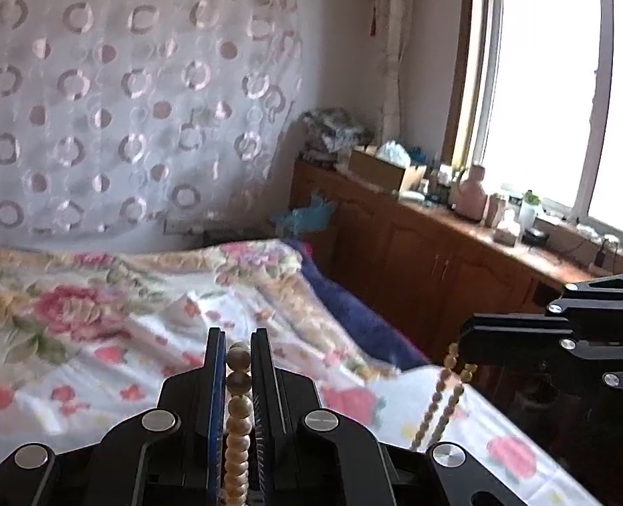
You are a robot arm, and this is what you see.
The estimated depth of the spot at column 587, row 212 from the camera is 1.50 m.
The spot at column 506, row 170 lies at roughly 1.87 m from the camera.
The camera sees the spot at column 307, row 41 at a depth of 2.09 m.
Of the spot at column 113, row 371 and the spot at column 78, row 67, the lower depth value goes to the spot at column 113, row 371.
Of the spot at column 287, row 486 and the spot at column 32, row 285, nearest the camera position is the spot at column 287, row 486.
